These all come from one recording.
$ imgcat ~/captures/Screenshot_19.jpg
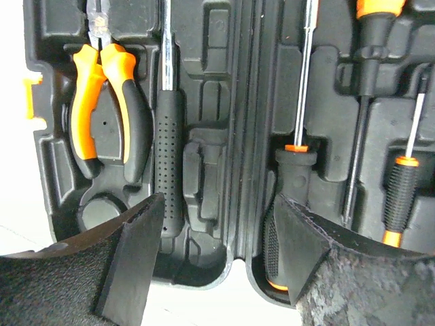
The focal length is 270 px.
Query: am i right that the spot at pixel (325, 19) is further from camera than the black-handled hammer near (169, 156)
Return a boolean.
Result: False
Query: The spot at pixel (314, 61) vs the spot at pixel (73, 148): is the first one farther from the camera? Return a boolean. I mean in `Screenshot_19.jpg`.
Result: False
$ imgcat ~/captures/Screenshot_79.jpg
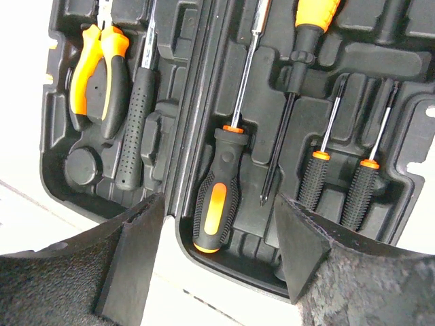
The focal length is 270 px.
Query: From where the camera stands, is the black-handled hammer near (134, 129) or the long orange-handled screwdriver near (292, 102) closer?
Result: long orange-handled screwdriver
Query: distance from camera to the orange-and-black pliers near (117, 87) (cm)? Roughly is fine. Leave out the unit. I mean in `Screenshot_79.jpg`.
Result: 22
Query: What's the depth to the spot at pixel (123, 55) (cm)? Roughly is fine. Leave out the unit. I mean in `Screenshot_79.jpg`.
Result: 22
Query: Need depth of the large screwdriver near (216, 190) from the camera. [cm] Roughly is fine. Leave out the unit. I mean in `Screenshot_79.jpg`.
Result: 19
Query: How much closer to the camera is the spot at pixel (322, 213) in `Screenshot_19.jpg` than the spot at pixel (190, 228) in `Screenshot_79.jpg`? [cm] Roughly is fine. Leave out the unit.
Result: 4
